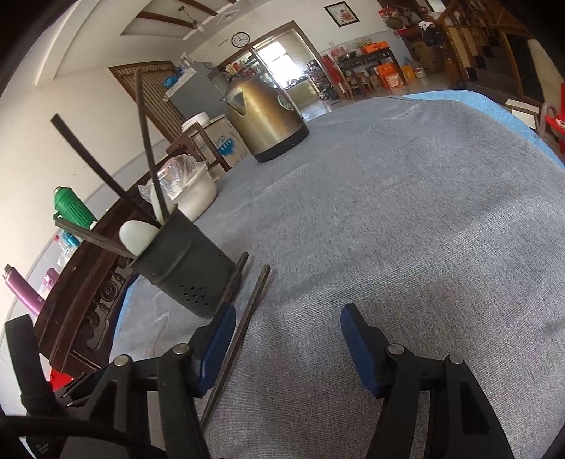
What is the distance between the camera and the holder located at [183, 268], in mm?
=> 179 mm
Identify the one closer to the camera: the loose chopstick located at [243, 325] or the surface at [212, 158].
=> the loose chopstick located at [243, 325]
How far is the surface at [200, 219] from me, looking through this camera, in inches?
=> 18.3 in
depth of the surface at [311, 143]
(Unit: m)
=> 0.404 m
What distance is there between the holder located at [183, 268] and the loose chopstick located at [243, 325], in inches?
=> 2.9 in
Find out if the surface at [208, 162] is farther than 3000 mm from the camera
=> nope
